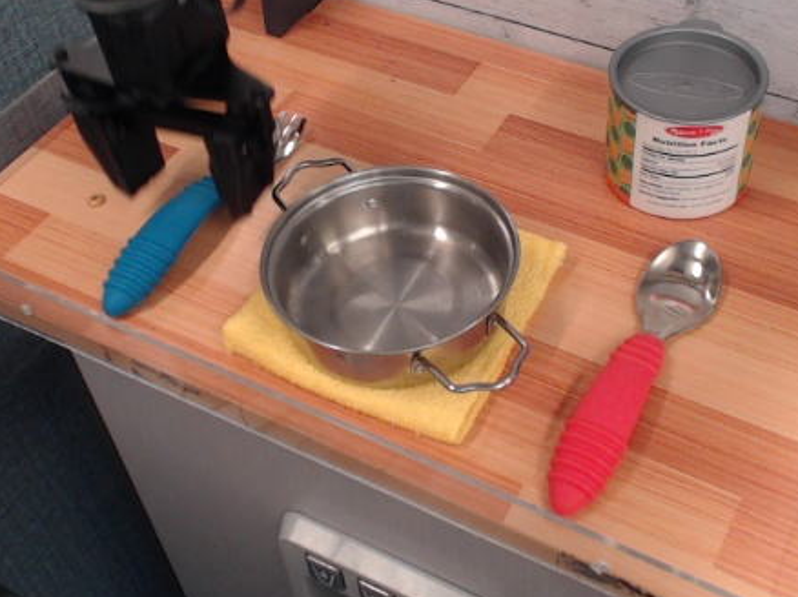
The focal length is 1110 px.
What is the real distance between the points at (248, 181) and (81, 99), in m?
0.08
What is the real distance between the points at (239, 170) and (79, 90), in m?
0.08
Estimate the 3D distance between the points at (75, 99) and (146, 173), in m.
0.05
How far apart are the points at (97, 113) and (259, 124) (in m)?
0.07
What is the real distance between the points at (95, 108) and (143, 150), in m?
0.04
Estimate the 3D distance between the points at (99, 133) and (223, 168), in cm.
5.8
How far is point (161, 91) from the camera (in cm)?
43.4
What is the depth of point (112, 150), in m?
0.47
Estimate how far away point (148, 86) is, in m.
0.43
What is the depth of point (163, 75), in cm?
42.7
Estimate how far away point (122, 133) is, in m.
0.48
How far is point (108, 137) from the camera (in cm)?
46.6
